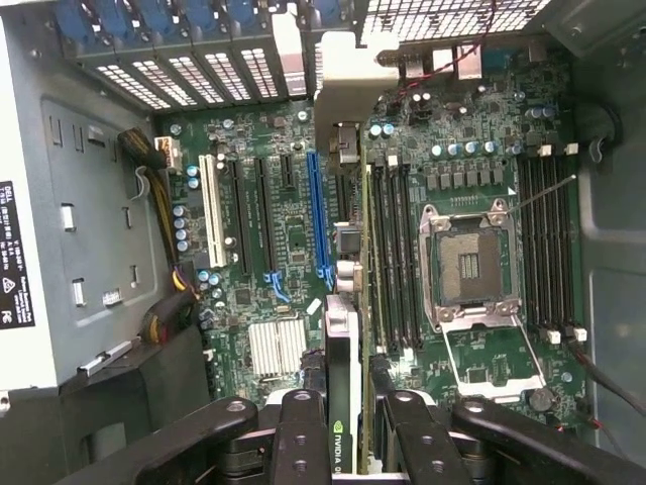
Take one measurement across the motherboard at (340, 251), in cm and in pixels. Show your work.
Actual size ≈ 31.3 cm
Opposite edges: (188, 262), (578, 235)
Size in pixels = √((578 − 188)² + (262 − 235)²) = 391 px
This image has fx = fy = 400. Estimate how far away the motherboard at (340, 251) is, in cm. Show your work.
Distance from the camera = focal length × actual size ÷ size in pixels = 400 × 31.3 ÷ 391 = 32.0 cm
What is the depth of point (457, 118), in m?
0.310
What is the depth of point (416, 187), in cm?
31.4
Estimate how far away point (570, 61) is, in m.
0.306
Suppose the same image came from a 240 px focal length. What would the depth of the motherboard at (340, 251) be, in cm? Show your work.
Distance from the camera = focal length × actual size ÷ size in pixels = 240 × 31.3 ÷ 391 = 19.2 cm
